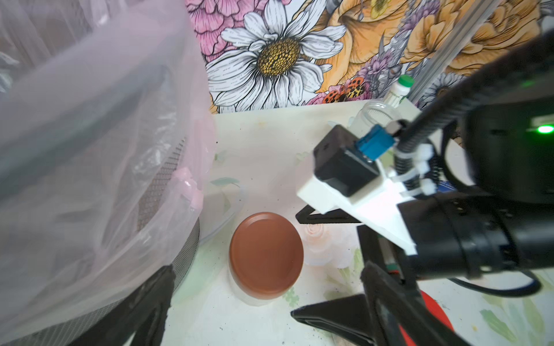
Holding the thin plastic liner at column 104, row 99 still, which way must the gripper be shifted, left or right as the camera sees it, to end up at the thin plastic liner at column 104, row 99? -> left
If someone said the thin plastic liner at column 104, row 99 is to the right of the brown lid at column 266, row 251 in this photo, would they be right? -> no
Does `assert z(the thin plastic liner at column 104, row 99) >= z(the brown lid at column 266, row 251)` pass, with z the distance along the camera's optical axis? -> no
